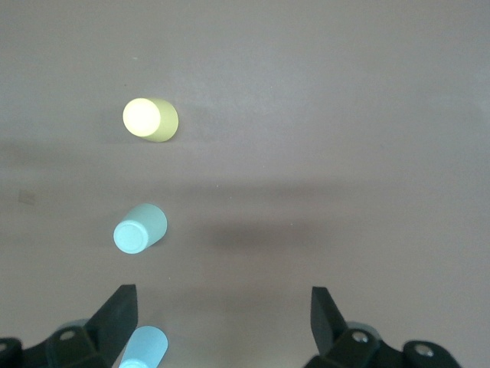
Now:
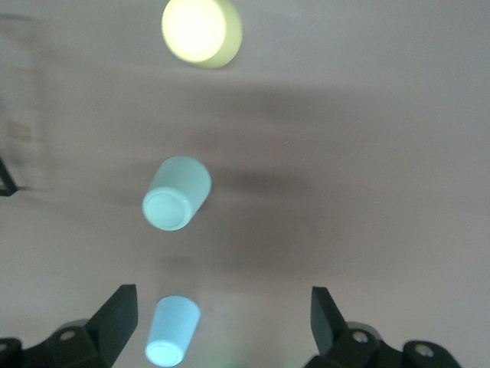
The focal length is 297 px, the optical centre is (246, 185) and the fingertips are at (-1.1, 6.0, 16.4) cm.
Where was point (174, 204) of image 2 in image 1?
[136, 232]
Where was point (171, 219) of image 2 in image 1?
[134, 244]
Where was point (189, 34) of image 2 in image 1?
[138, 121]
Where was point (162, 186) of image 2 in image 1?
[128, 220]
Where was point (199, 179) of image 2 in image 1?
[157, 218]
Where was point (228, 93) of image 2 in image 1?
[173, 157]
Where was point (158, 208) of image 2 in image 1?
[124, 235]
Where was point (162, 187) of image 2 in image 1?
[128, 220]
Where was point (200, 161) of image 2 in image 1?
[159, 207]
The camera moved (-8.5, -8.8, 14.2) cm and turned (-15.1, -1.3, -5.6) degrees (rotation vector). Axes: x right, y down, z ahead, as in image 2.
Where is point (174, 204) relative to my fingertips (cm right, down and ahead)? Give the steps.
Match in image 1: (136, 232)
Lens distortion: small
Without the rotation = (136, 232) rotated by (15.1, 1.3, 5.6) degrees = (144, 143)
Shift in y = 143 - 204 = -61 px
Pixels from centre = 143 - 185 = -42 px
Depth = (focal length * move down - pixels from centre * move ahead) / shift = (297 * (-8.8) - (-42) * 14.2) / (-61) = (-2613.6 - (-596.4)) / (-61) = -2017.2 / (-61) = 33.1 cm
Right of the camera = (x - centre x) * depth / focal length = (174 - 246) * 33.1 / 297 = -8.0 cm
Down from the camera = (y - centre y) * depth / focal length = (204 - 185) * 33.1 / 297 = 2.1 cm
From the fingertips = (right, down, depth) - fingertips = (-8.0, 2.1, 33.1) - (-1.1, 6.0, 16.4) = (-6.9, -3.9, 16.7) cm
Between the fingers? no
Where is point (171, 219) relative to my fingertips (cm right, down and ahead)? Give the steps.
Match in image 1: (134, 244)
Lens distortion: small
Without the rotation = (134, 244) rotated by (15.1, 1.3, 5.6) degrees = (142, 154)
Shift in y = 154 - 219 = -65 px
Pixels from centre = 154 - 185 = -31 px
Depth = (focal length * move down - pixels from centre * move ahead) / shift = (297 * (-8.8) - (-31) * 14.2) / (-65) = (-2613.6 - (-440.2)) / (-65) = -2173.4 / (-65) = 33.4 cm
Right of the camera = (x - centre x) * depth / focal length = (171 - 246) * 33.4 / 297 = -8.4 cm
Down from the camera = (y - centre y) * depth / focal length = (219 - 185) * 33.4 / 297 = 3.8 cm
From the fingertips = (right, down, depth) - fingertips = (-8.4, 3.8, 33.4) - (-1.1, 6.0, 16.4) = (-7.3, -2.2, 17.0) cm
Between the fingers? no
